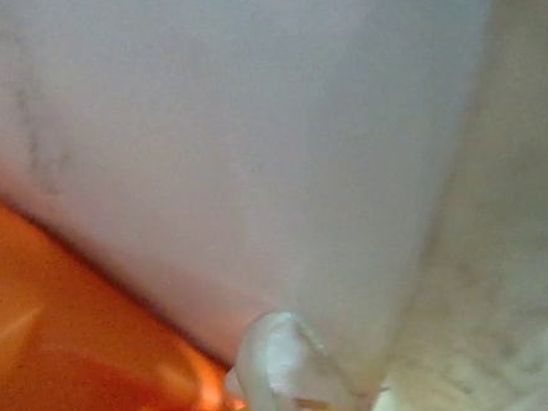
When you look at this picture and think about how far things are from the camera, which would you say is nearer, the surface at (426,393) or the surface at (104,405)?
the surface at (426,393)
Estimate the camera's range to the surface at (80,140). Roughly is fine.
72 millimetres
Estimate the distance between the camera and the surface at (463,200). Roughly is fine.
44 millimetres
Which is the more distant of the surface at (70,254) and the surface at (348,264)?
the surface at (70,254)
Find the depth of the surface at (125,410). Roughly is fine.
103 millimetres
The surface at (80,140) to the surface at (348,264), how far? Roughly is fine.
43 millimetres
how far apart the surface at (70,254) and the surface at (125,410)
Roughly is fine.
38 millimetres
